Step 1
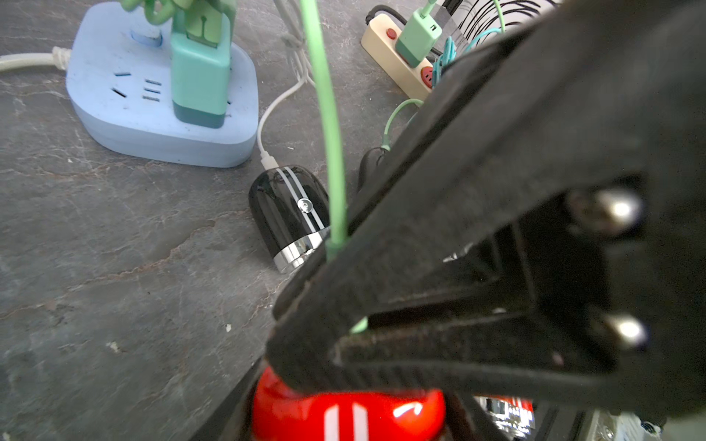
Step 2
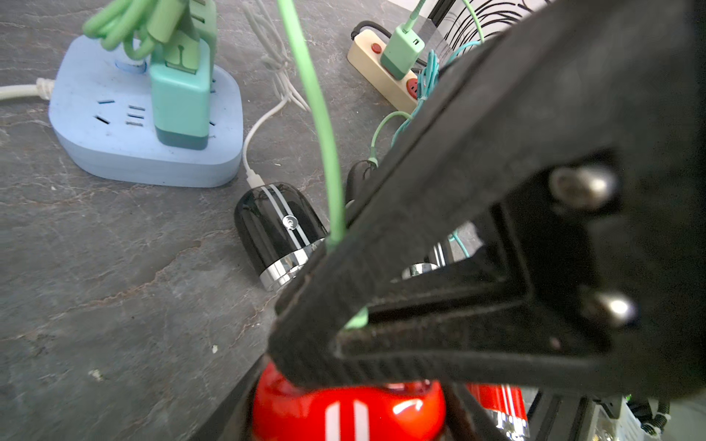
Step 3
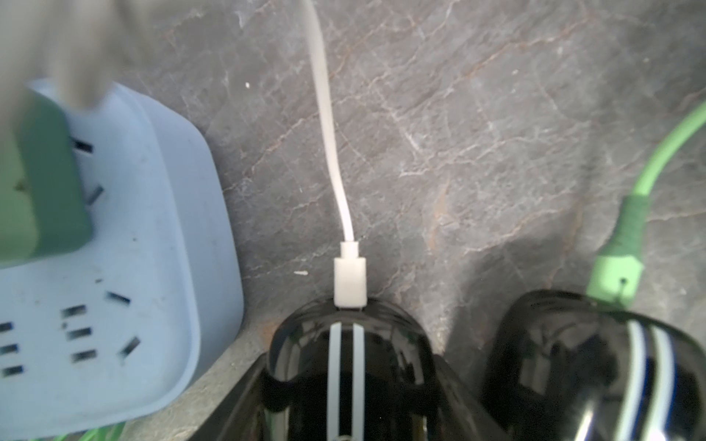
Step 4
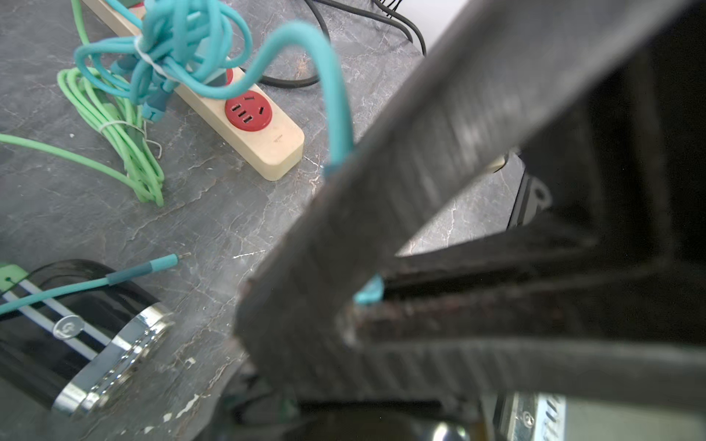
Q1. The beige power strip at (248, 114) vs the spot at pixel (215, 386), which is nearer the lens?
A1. The spot at pixel (215, 386), I think.

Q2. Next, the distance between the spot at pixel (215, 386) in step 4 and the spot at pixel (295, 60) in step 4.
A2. About 12.6 in, straight-line.

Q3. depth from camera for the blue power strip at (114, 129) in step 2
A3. About 5.6 in from the camera.

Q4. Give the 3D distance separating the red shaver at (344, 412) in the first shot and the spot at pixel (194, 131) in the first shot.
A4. I'd say 6.4 in.

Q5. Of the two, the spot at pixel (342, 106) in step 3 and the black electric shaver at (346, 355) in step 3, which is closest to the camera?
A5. Should be the black electric shaver at (346, 355) in step 3.

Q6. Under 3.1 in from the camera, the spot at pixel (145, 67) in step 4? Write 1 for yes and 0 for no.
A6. 0

